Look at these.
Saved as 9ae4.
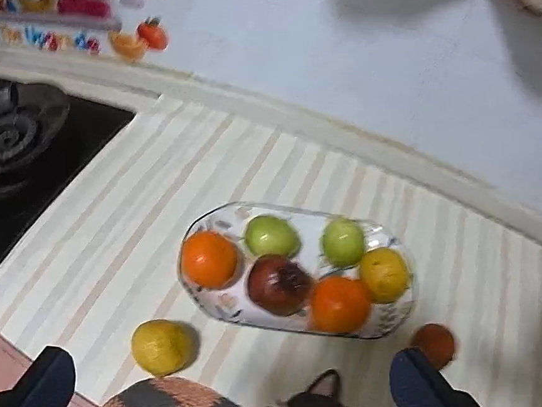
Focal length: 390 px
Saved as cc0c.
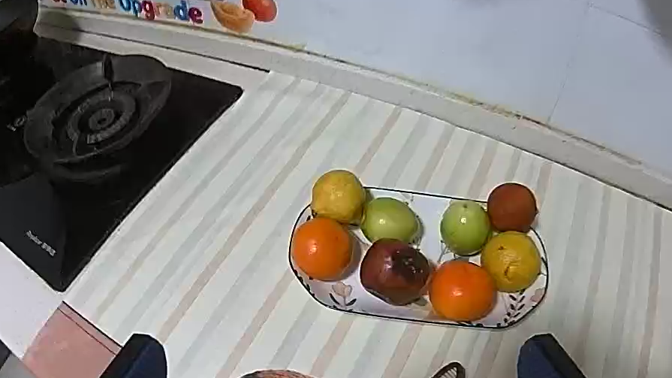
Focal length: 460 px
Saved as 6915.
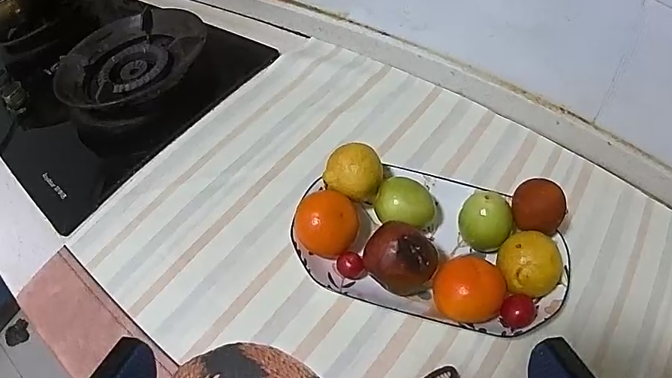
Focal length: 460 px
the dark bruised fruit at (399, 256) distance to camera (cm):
38.0
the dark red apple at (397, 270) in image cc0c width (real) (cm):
6.4
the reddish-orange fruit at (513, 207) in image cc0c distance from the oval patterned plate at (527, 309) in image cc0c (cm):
10.5
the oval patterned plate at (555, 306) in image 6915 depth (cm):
38.6
